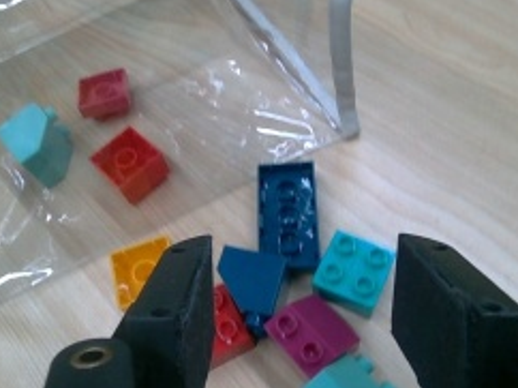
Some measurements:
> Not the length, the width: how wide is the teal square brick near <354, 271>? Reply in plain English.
Side to side, the width of the teal square brick near <354, 271> is about 3.1 centimetres.
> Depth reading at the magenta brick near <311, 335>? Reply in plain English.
The camera is separated from the magenta brick near <311, 335> by 20.1 centimetres.
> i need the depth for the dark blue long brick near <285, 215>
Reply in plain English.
The dark blue long brick near <285, 215> is at a depth of 25.1 centimetres.
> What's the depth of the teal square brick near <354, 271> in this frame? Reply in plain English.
Along the camera's viewing axis, the teal square brick near <354, 271> is 22.2 centimetres out.
